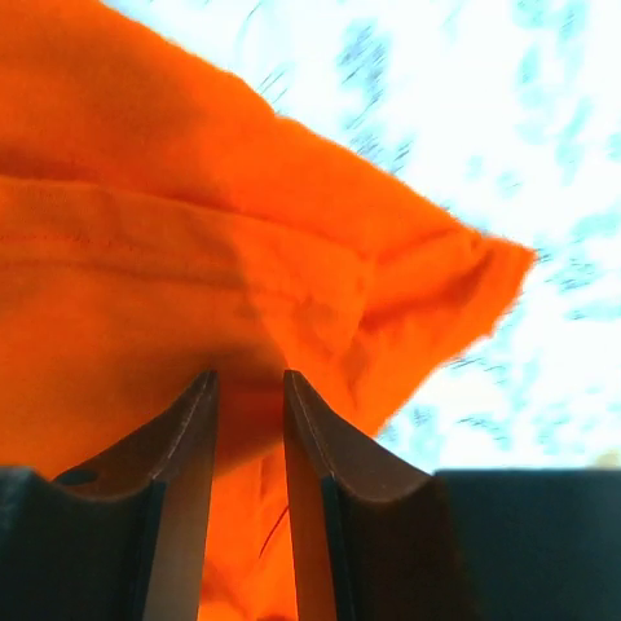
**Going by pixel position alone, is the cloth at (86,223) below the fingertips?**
No.

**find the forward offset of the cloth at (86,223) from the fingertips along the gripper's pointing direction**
0.9 inches.

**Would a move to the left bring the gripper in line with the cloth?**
Yes.

